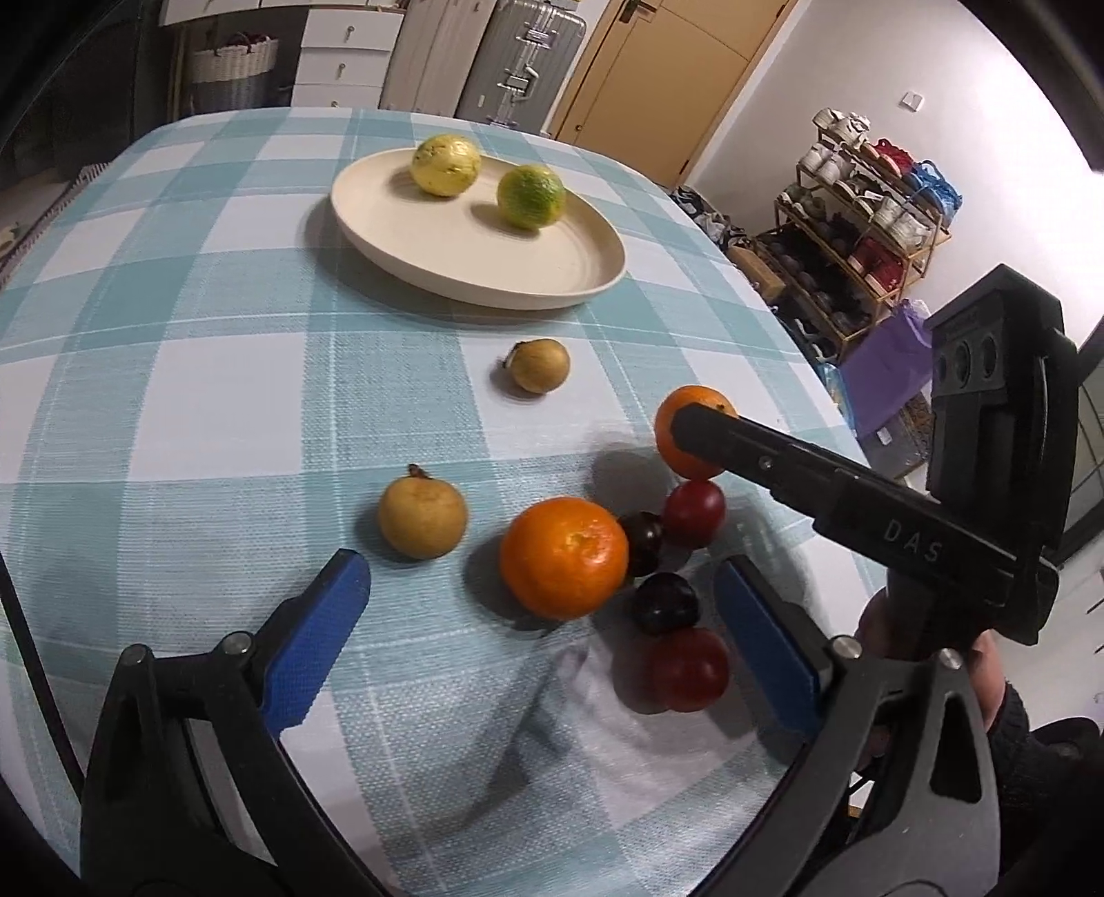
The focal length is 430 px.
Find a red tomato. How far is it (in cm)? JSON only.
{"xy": [688, 662], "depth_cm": 12.2}
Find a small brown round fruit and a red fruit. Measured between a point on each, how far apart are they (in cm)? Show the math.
Small brown round fruit: at (423, 512), depth ≈ 12.1 cm
Red fruit: at (695, 506), depth ≈ 16.3 cm
Gap in the image plane ≈ 9.8 cm
Depth gap = 16.3 - 12.1 = 4.2 cm
Total distance = sqrt(gap in the image plane^2 + depth gap^2) = sqrt(9.8^2 + 4.2^2) = 10.7 cm
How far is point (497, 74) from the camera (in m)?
1.129
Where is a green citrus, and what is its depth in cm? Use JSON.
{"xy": [530, 191], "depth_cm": 25.3}
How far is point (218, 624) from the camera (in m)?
0.095
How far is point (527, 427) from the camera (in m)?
0.186
